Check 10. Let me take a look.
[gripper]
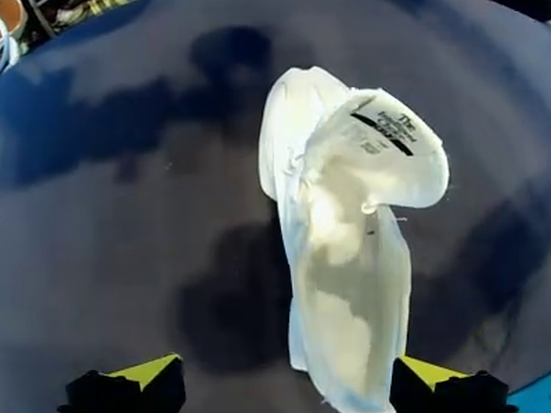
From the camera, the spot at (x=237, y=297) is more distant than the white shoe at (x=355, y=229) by 8.0 centimetres.
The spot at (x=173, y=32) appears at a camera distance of 31.9 centimetres.
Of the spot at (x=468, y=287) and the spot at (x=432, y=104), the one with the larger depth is the spot at (x=432, y=104).
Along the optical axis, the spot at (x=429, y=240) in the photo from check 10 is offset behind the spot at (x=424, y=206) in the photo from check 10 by 12.7 centimetres.
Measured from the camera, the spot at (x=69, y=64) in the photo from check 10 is 32.4 centimetres away.
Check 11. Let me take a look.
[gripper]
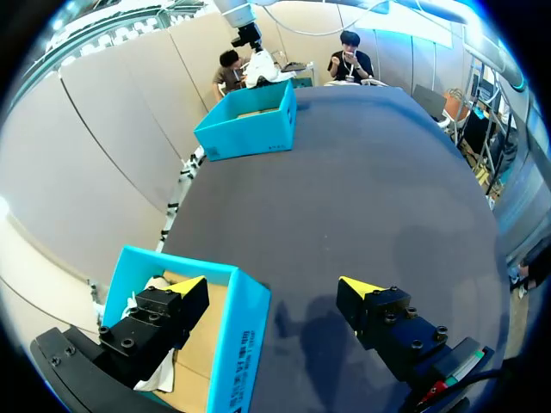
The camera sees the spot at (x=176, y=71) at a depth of 150.2 centimetres.
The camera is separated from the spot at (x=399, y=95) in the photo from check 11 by 66.0 centimetres.
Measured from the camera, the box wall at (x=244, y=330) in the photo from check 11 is 20.3 centimetres away.
